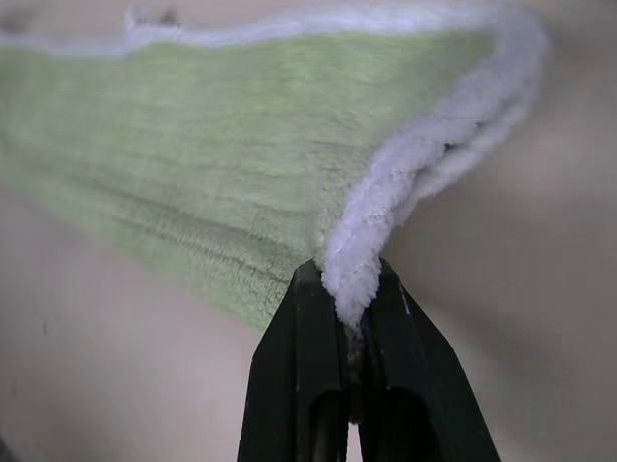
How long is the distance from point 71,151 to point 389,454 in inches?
9.82

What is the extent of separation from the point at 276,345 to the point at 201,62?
6.70 inches

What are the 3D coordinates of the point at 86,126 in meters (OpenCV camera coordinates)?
(-0.134, -0.063, 0.234)

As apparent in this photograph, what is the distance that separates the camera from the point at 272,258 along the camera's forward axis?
0.115m

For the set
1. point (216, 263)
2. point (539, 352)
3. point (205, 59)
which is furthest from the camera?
point (205, 59)

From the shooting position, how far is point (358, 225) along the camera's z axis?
78 mm

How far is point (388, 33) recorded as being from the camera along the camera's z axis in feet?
0.448

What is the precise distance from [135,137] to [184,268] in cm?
8.9

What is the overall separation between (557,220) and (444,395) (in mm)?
71

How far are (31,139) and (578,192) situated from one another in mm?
319

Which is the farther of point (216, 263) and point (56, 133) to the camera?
point (56, 133)

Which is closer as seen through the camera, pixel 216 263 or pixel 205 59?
pixel 216 263

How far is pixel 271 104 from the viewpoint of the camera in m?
0.156

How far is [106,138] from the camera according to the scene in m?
0.218

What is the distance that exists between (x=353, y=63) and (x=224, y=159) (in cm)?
6.1

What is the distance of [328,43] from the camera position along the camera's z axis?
0.496 feet

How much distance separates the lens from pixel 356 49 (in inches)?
5.59

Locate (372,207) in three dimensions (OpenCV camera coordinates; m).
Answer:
(0.013, -0.005, 0.080)

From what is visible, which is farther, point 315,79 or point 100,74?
point 100,74

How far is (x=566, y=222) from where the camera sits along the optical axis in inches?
4.14

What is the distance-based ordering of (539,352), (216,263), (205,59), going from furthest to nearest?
(205,59)
(216,263)
(539,352)

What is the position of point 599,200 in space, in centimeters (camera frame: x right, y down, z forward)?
(7.6, -0.8, 10.3)

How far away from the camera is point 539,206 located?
0.349 ft
